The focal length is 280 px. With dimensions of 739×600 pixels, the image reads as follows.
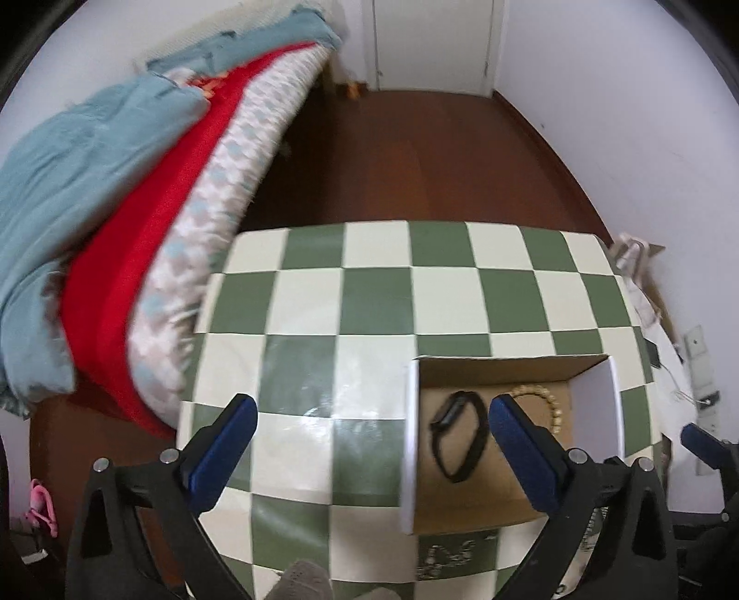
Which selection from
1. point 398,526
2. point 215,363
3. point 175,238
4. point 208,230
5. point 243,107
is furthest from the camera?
point 243,107

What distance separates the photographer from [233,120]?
1.636ft

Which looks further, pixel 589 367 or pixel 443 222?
pixel 443 222

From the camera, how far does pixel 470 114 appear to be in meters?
1.398

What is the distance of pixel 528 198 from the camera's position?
3.317 ft

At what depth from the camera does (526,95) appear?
1154 millimetres

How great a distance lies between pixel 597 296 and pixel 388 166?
104.7cm

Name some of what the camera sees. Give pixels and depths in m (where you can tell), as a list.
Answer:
- wooden bead bracelet (552, 405)
- open cardboard box (409, 438): 0.165 m
- black watch band (457, 434)

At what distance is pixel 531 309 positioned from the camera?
0.279 m

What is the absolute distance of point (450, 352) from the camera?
263 millimetres

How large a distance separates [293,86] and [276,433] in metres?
1.001

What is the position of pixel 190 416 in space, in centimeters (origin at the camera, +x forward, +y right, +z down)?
(23.9, -19.1, 10.9)

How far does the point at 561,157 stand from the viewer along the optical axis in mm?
1031

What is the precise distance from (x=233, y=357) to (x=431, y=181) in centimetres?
104.8

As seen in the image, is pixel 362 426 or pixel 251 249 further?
pixel 251 249

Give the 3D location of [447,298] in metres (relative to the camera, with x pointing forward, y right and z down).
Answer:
(0.290, 0.079, -0.015)

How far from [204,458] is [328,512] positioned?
0.621 feet

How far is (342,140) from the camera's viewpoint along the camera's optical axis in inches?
48.88
